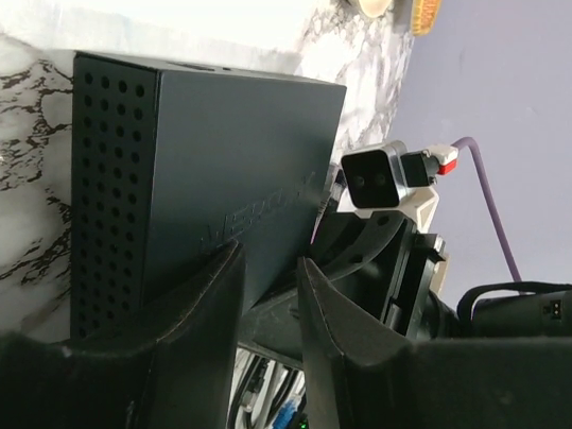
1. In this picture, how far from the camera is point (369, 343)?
7.4 cm
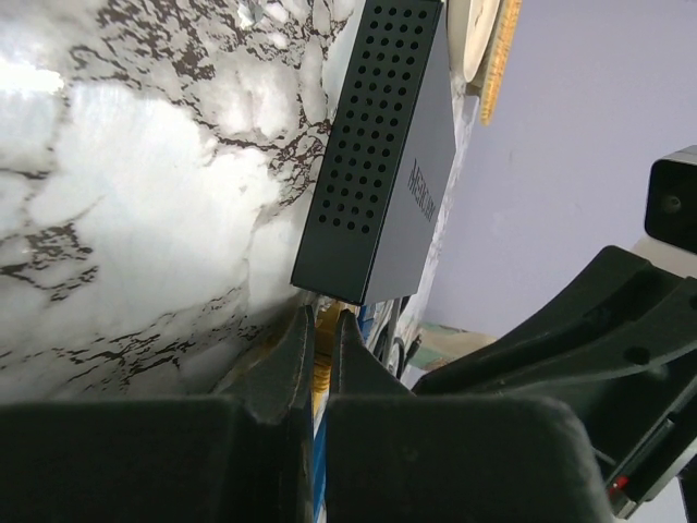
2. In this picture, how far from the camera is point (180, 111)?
7.4 cm
